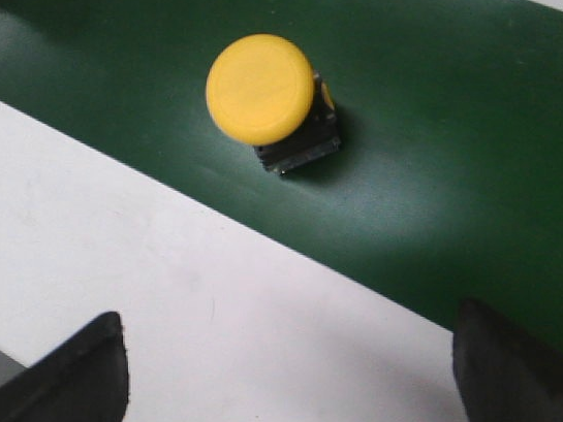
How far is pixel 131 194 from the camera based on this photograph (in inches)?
13.03

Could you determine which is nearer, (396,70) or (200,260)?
(396,70)

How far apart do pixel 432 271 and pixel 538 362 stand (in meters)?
0.14

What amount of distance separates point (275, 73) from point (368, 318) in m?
0.17

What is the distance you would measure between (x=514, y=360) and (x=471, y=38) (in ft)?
0.59

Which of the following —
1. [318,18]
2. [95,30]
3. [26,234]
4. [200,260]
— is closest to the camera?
[318,18]

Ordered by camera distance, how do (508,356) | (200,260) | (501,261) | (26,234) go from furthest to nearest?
(26,234) → (200,260) → (501,261) → (508,356)

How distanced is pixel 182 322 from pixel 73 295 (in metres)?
0.08

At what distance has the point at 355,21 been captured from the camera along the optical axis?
241mm

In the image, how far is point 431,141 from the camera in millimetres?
229

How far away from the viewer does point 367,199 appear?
0.23m

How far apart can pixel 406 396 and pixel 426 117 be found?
15.7 cm

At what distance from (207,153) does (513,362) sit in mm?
190

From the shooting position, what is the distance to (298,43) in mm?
247

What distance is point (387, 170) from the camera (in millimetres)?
232

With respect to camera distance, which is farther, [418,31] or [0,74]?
[0,74]

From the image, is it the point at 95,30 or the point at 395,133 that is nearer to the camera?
the point at 395,133

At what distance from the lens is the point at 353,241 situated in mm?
233

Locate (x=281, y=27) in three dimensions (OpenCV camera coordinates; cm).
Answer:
(0.0, -9.0, 24.9)

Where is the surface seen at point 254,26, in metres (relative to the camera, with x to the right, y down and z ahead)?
(-0.013, -0.092, 0.253)

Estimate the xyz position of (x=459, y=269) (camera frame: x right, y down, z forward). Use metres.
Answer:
(0.077, 0.026, 0.222)

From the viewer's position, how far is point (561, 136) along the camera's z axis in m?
0.22

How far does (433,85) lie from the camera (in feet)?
0.76
